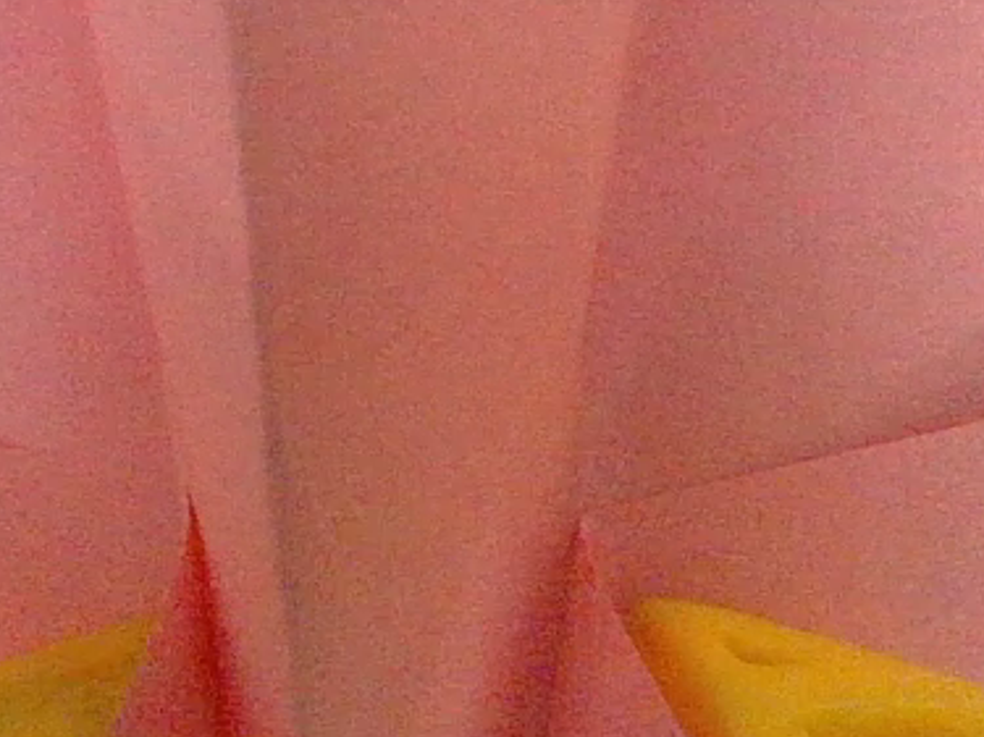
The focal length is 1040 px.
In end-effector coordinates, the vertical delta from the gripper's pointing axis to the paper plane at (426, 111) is 49 millimeters up.
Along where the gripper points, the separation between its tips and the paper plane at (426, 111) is 7 millimeters.
